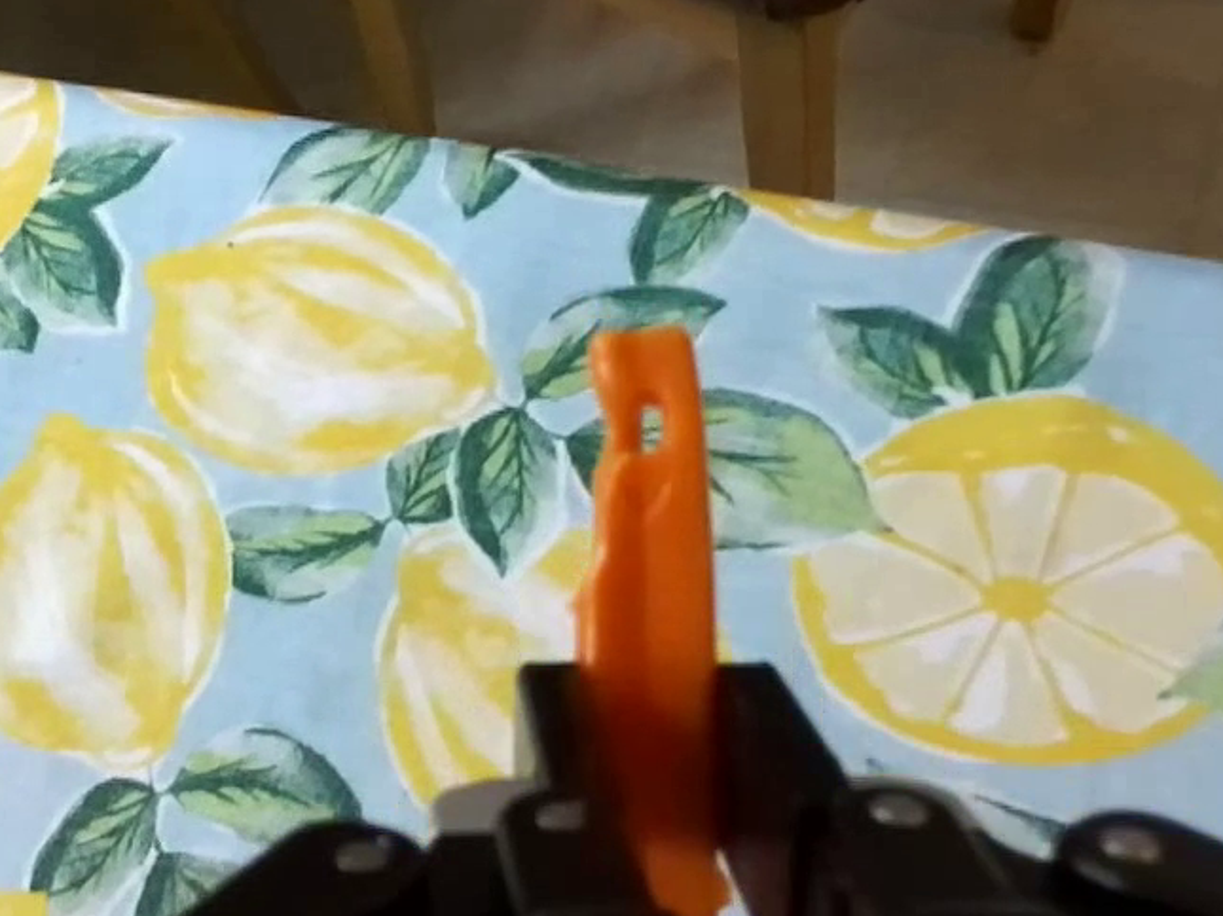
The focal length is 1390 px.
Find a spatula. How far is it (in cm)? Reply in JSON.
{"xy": [655, 558], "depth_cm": 16.5}
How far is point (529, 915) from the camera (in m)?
0.109
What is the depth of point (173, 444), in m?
0.316
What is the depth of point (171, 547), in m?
0.306
